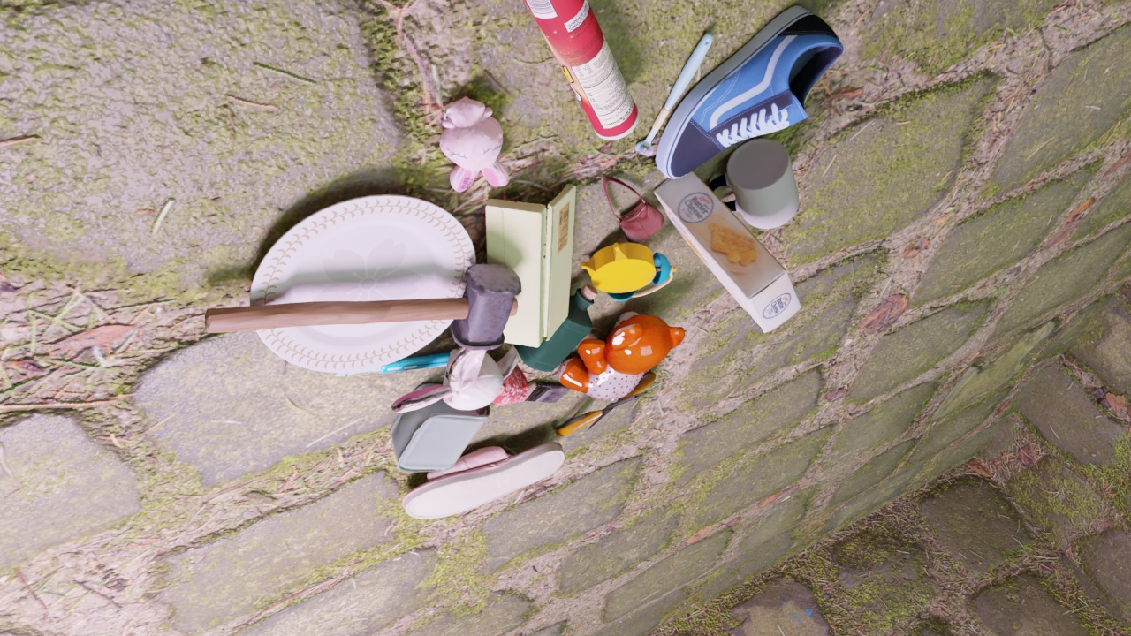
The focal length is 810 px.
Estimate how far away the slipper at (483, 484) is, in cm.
129.6
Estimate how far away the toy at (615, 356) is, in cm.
120.6
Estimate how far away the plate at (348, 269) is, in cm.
86.9
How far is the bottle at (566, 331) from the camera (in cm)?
108.4
